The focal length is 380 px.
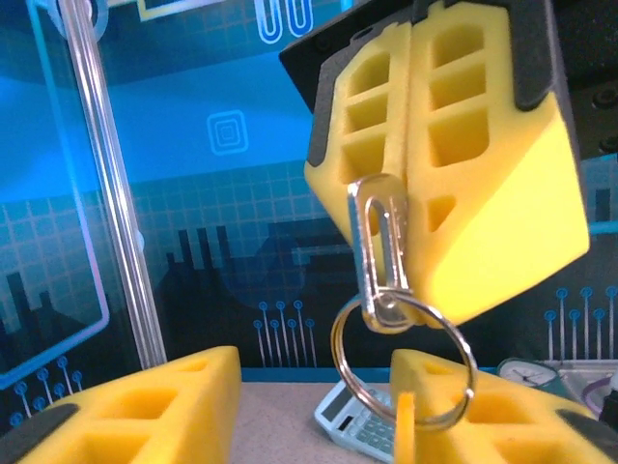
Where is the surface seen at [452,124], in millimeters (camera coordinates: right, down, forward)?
(26, -19, 67)

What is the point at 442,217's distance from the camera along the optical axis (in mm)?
62

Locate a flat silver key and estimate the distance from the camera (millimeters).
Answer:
[379, 242], 59 millimeters

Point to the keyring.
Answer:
[335, 346]

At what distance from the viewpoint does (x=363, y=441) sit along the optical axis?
1.655 feet

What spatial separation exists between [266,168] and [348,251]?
215 mm

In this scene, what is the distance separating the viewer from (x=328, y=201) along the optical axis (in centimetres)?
7.7

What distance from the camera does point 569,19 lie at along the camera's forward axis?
92 millimetres

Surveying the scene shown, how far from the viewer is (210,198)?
73.2 cm

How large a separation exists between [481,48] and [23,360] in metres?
0.72

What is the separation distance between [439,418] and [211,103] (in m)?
0.71

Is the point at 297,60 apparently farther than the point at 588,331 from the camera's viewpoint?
No

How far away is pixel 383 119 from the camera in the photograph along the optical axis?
0.08 meters

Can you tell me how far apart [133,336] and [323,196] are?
840 millimetres

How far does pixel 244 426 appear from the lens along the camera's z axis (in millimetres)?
594

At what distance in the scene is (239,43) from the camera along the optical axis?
65.6 centimetres

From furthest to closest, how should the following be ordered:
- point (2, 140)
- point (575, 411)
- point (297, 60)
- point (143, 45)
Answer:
point (143, 45)
point (2, 140)
point (297, 60)
point (575, 411)

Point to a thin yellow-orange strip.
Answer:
(404,430)

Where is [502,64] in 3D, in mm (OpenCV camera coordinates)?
(34, -29, 65)
